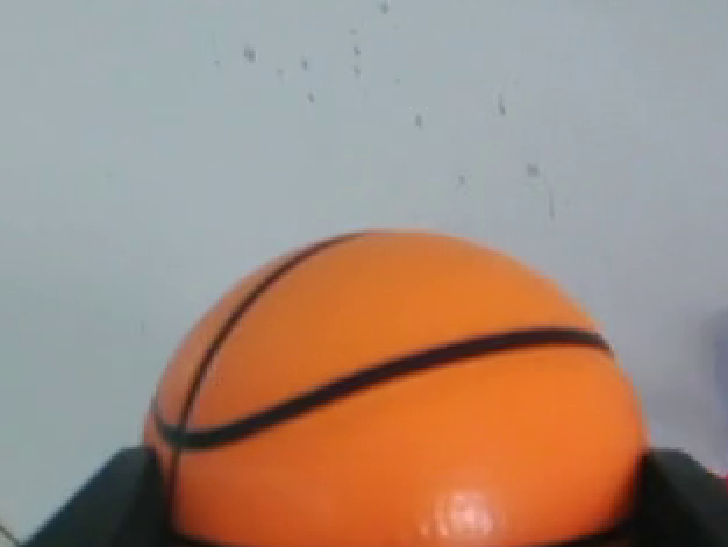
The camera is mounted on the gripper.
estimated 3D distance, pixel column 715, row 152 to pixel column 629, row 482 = 94 mm
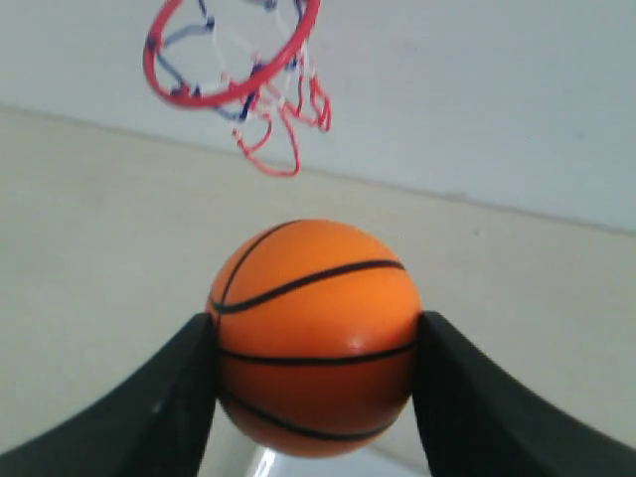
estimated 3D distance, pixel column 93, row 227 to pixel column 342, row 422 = 520 mm
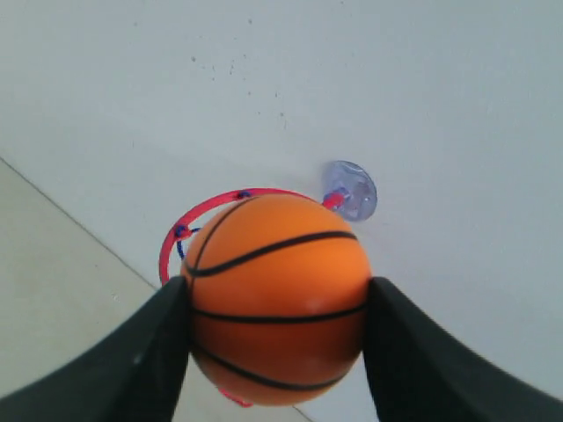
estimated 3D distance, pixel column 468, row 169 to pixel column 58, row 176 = 521 mm
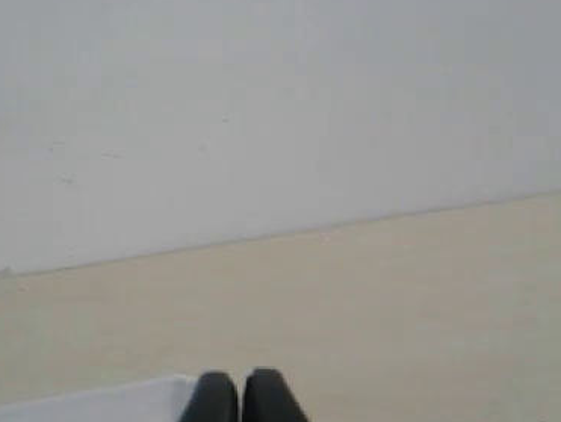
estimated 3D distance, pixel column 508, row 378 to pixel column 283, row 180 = 278 mm
